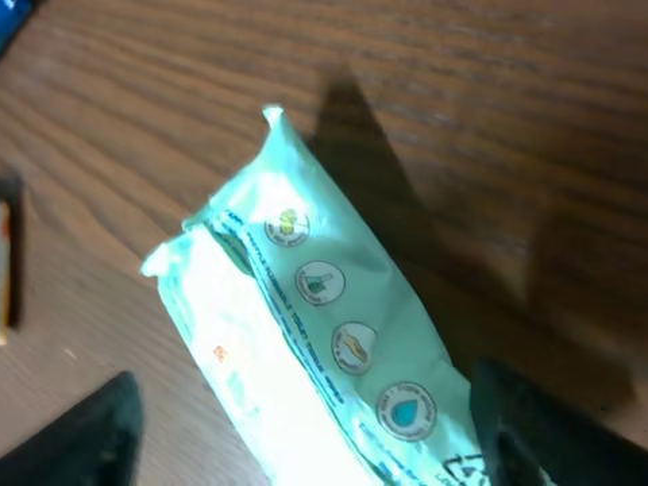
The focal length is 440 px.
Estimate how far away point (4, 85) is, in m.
0.22
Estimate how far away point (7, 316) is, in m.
0.23
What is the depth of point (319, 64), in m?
0.14
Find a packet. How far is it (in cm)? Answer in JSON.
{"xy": [311, 323], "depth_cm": 11.1}
